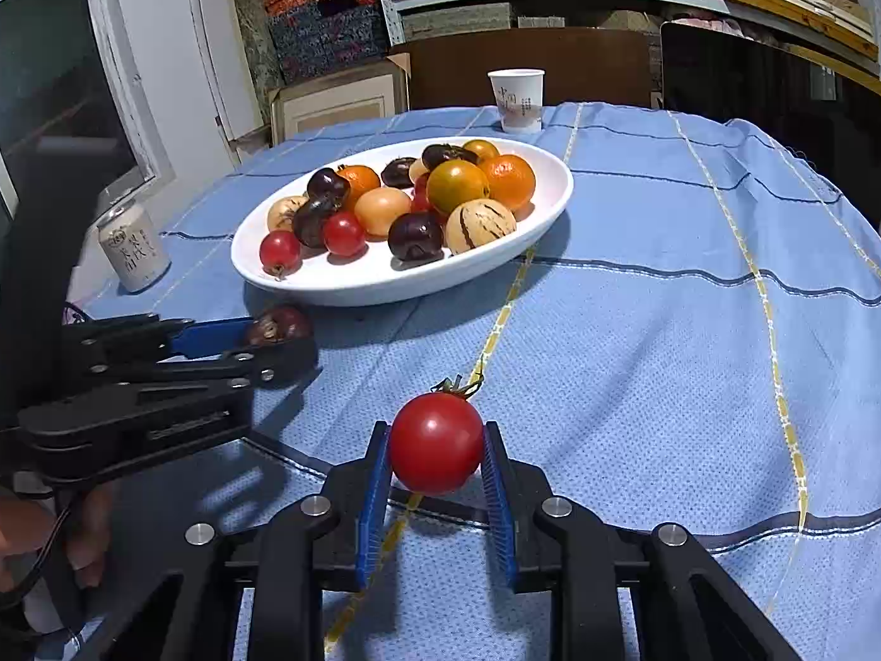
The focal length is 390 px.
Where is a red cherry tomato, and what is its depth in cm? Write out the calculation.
Location: (435, 442)
Edge pixels: (392, 423), (483, 425)
Size in the image = sqrt((483 - 392)^2 + (425 - 423)^2) = 91 px
Real size ≈ 2.7 cm
Depth = focal length * real size / size in the image = 390 * 2.7 / 91 = 11.6 cm
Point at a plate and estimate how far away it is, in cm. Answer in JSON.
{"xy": [373, 289], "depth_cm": 18.5}
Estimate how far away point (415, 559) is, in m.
0.12
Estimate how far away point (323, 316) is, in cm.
23.1
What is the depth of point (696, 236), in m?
0.23
